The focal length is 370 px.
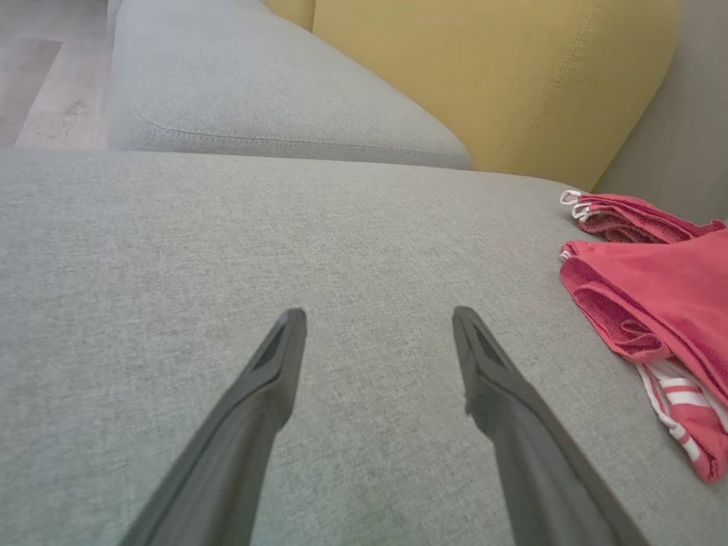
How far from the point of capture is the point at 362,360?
0.166 meters

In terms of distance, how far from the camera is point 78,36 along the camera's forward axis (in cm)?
180.0

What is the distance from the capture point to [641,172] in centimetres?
75.3

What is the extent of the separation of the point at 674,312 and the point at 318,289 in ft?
0.732

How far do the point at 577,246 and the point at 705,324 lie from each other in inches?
3.79

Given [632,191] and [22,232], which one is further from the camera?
[632,191]

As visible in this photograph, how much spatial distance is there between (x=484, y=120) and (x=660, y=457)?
0.667m

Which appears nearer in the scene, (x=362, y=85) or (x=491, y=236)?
(x=491, y=236)

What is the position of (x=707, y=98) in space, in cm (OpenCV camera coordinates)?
(63.5, -32.4, 64.5)

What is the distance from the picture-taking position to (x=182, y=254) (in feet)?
0.630

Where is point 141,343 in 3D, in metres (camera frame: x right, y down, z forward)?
(-0.088, 0.028, 0.147)

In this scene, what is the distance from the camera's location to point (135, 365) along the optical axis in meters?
0.140

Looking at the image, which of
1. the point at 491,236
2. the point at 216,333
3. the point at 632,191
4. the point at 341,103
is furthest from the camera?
the point at 632,191

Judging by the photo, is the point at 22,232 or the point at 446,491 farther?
the point at 22,232

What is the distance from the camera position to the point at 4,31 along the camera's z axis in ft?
5.352

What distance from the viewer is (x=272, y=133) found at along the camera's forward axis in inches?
19.28

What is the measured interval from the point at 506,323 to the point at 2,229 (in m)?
0.265

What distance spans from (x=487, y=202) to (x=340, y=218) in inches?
6.99

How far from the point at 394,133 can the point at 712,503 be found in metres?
0.557

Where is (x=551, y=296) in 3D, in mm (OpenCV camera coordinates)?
(129, 16, 248)

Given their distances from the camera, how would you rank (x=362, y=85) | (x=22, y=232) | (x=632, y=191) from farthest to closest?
1. (x=632, y=191)
2. (x=362, y=85)
3. (x=22, y=232)

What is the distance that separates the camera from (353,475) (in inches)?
5.03

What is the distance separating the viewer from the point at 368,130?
0.566 metres
